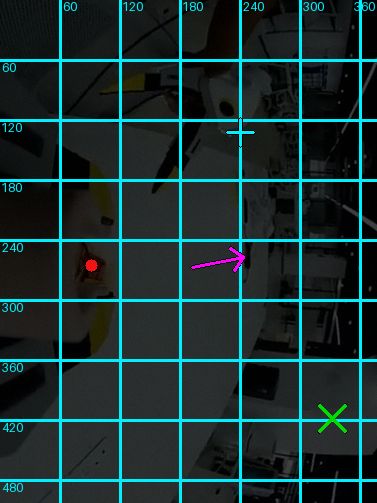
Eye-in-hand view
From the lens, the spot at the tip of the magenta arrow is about 1.17 m away.
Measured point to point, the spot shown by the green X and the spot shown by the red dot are 2.99 m apart.
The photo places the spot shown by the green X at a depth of 1.93 m.
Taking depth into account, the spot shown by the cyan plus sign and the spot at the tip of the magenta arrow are 3.30 m apart.
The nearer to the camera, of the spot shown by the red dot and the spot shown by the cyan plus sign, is the spot shown by the red dot.
